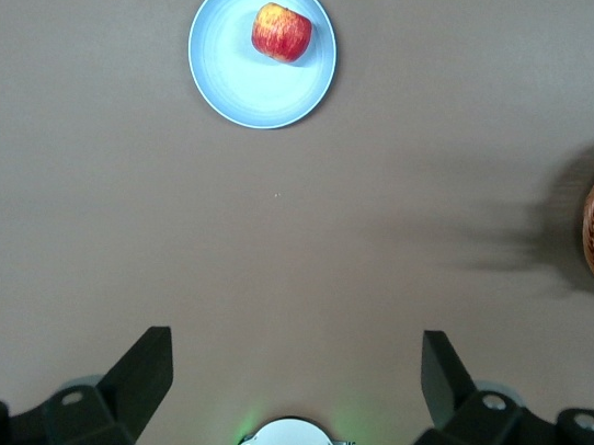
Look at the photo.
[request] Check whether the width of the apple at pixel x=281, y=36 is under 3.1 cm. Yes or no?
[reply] no
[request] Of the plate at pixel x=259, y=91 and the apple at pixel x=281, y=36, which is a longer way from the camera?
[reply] the plate
